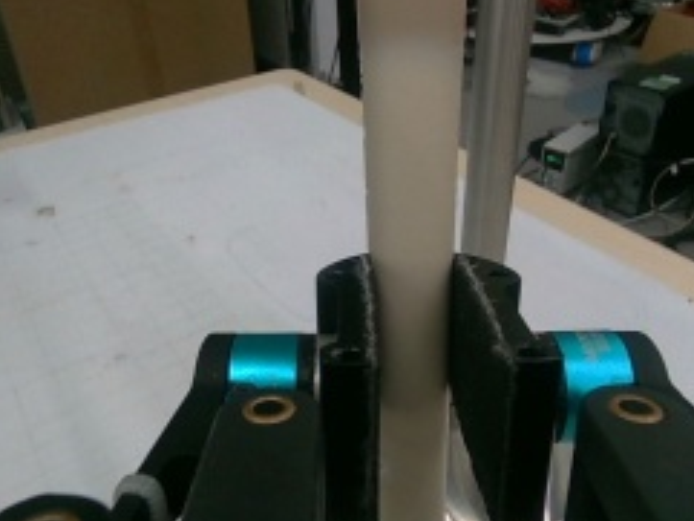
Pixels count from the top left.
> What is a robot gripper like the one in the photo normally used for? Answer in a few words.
Grasping and holding objects
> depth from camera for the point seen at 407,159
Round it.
0.09 m
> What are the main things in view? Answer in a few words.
Black gripper, off-white rod, metal pole, white table, cardboard, electronics
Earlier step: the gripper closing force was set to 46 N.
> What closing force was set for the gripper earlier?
The gripper closing force was set to 46 N.
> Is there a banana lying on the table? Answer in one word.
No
